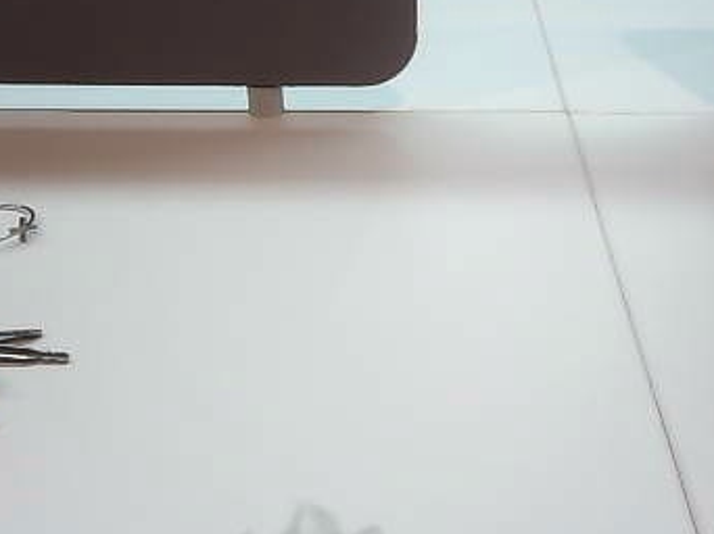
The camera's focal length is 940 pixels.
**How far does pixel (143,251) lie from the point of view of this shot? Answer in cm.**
~47.6 centimeters

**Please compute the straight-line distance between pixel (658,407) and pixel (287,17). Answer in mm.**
~341 millimeters

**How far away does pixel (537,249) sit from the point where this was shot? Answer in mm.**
~467 millimeters

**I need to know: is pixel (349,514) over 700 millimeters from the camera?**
nope

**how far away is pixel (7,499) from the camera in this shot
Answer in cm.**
~32.9 centimeters

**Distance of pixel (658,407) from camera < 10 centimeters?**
nope

